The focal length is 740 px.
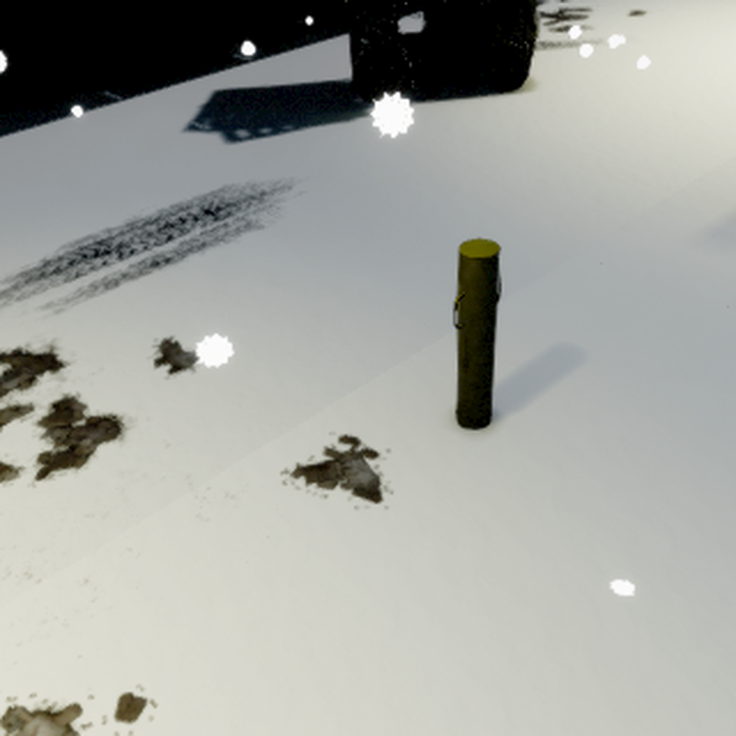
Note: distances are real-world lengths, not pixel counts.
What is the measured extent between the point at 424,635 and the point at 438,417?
156cm

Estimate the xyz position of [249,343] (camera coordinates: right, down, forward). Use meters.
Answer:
(-0.92, -0.18, 5.63)

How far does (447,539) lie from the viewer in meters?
3.77

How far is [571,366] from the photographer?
4903 mm

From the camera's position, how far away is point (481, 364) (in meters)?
4.15

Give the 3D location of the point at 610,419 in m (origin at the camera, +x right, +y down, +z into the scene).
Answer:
(1.44, 0.31, 4.44)

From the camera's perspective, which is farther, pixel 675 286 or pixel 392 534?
pixel 675 286

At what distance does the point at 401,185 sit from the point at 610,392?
4092 mm

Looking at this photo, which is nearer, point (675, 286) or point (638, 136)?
point (675, 286)

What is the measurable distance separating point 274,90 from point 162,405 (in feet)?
25.0

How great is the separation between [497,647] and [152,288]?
178 inches

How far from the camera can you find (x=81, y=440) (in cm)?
482

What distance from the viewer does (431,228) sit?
7.04 metres

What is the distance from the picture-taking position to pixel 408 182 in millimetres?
7995

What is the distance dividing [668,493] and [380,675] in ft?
6.01

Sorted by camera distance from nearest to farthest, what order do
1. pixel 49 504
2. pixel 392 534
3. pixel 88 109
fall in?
pixel 392 534 → pixel 49 504 → pixel 88 109

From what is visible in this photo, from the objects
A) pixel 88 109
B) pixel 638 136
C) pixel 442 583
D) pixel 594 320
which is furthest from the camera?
pixel 88 109

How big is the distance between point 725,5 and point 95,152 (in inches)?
437

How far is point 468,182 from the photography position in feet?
25.8

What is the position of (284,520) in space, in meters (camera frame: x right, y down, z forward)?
(-0.46, 0.83, 3.94)

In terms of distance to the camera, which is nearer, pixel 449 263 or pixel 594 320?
pixel 594 320

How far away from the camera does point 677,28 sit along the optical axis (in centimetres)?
1235

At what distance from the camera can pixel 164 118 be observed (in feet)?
34.6
